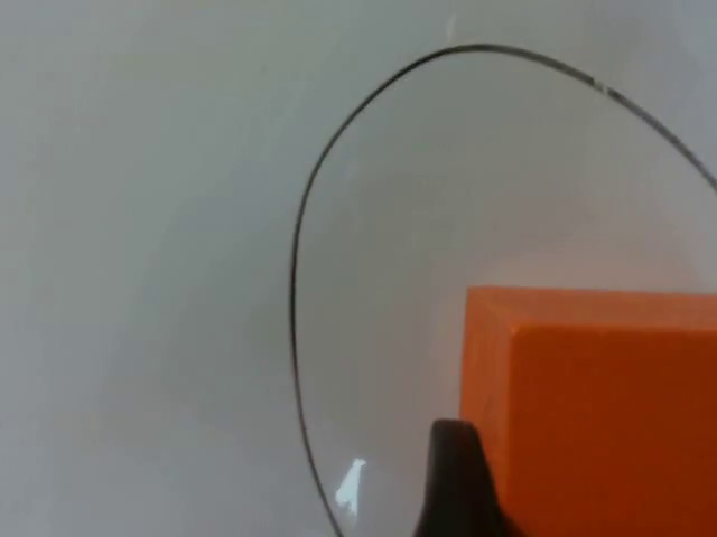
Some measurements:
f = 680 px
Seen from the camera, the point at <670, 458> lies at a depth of 9.1 cm.
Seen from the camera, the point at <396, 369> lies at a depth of 14.5 cm.
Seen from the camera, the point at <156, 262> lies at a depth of 14.5 cm.
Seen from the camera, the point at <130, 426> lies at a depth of 14.9 cm.
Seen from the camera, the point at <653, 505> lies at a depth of 9.1 cm.
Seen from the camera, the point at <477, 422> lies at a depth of 11.4 cm.
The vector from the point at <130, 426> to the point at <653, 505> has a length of 10.6 cm.
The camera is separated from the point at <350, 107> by 14.1 cm.
